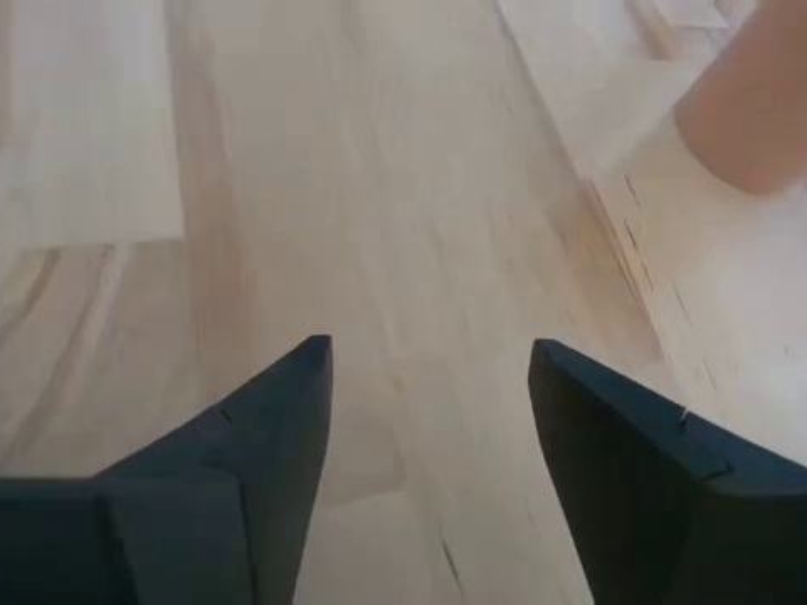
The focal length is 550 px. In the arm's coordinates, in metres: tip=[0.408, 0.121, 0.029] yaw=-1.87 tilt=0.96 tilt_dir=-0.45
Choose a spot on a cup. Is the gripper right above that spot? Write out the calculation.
Cup: at (797, 84)
Where the gripper would land: (400, 454)
Offset right in the image ≈ 0.133 m
Offset up in the image ≈ 0.124 m
Image right, in the arm's axes = (cos(yaw), sin(yaw)) = (cos(-1.87), sin(-1.87)) = (-0.295, -0.956)
Image up, in the arm's axes = (-sin(yaw), cos(yaw)) = (0.956, -0.295)
Move = offset right × image right + offset up × image up = 0.133 × (-0.295, -0.956) + 0.124 × (0.956, -0.295) = (0.079, -0.164) m
Target = tip + move = (0.408, 0.121) + (0.079, -0.164) = (0.487, -0.043) m
Distance to move = √(0.079² + (-0.164)²) = 0.182 m
Lined up (within 0.02 m)? 0.182 ≥ 0.02, so no
